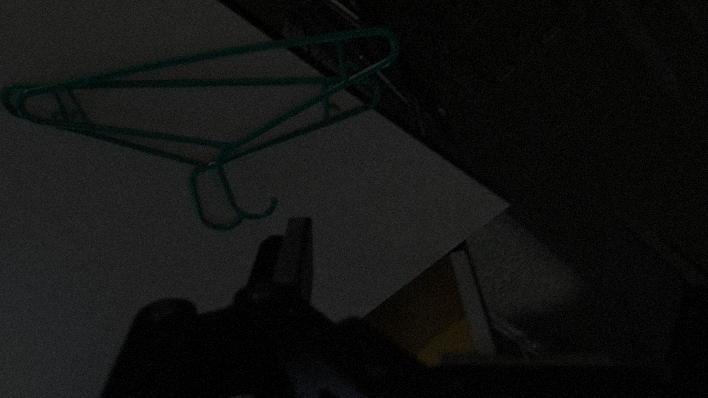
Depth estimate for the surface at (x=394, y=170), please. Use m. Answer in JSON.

{"result_m": 0.68}

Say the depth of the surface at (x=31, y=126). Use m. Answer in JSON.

{"result_m": 0.60}

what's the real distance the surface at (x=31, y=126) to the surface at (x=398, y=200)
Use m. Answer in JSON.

{"result_m": 0.45}

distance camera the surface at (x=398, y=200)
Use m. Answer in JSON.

{"result_m": 0.72}

